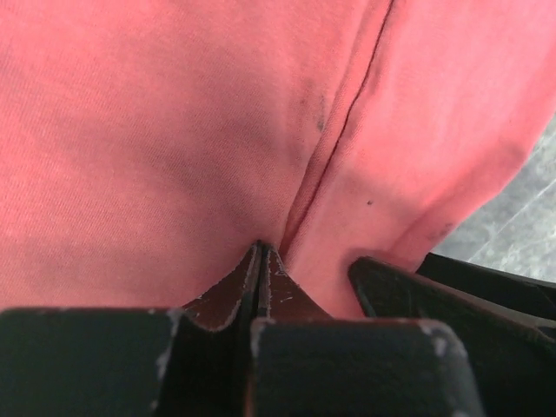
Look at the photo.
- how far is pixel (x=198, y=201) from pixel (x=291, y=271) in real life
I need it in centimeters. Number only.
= 5.7
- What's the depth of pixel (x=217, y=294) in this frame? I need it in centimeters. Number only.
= 8.9
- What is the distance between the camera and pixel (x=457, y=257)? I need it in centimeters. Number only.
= 22.8
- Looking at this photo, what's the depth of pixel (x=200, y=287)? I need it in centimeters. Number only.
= 14.4
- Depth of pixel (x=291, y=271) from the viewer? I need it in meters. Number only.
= 0.158
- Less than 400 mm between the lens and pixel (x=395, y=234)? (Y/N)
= Y.
